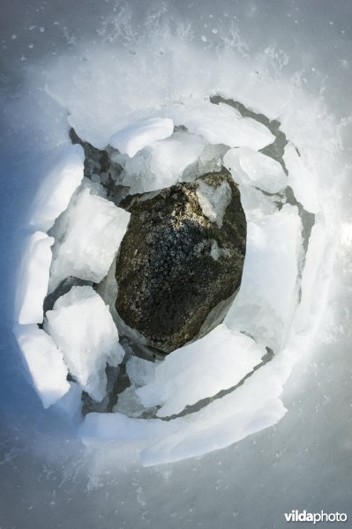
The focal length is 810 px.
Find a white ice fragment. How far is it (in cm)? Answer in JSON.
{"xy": [269, 277], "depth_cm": 323.2}
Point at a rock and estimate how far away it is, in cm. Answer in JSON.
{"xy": [179, 257], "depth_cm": 370.5}
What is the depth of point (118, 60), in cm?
300.6
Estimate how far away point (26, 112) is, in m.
2.957
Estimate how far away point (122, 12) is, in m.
3.011
